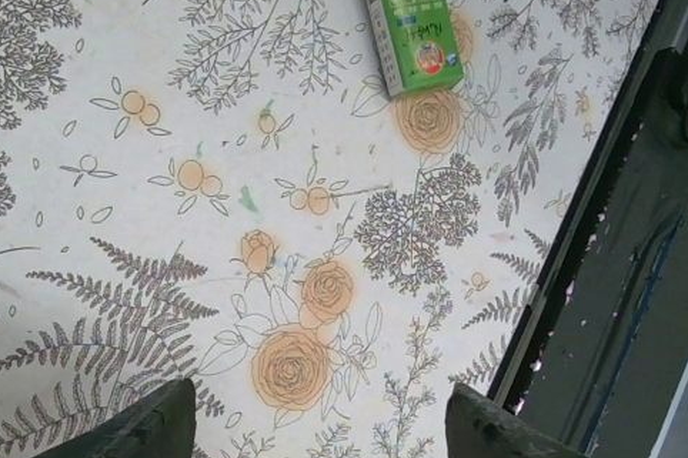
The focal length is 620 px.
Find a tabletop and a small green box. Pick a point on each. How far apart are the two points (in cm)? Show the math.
Tabletop: pixel (147, 184), depth ~ 25.7 cm
Small green box: pixel (413, 27), depth ~ 28.6 cm
Gap across the image ~ 14.1 cm
Depth gap = 28.6 - 25.7 = 2.9 cm
Straight-line distance = sqrt(gap across the image**2 + depth gap**2) = sqrt(14.1**2 + 2.9**2) = 14.4 cm
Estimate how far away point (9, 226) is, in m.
0.236
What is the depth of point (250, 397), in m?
0.283
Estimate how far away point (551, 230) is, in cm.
35.5
